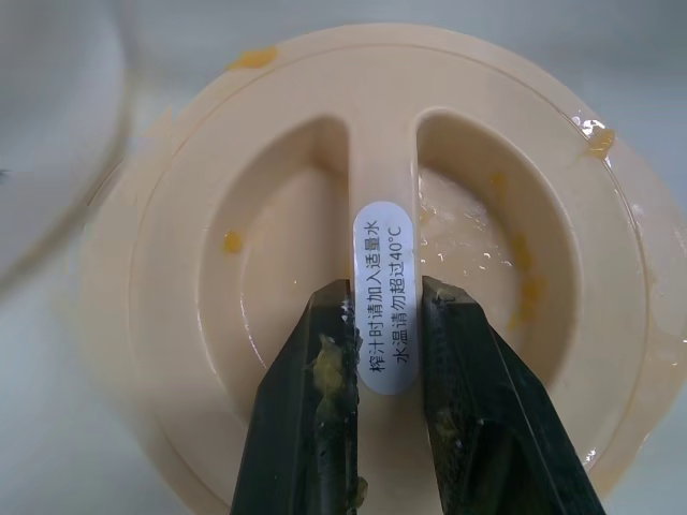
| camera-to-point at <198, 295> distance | 10 cm |
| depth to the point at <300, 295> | 11 cm |
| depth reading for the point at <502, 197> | 11 cm |
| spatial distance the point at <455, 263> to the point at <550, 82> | 5 cm |
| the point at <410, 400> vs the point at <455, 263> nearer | the point at <410, 400> |
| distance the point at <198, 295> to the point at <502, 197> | 8 cm |
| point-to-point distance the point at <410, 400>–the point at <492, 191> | 6 cm |
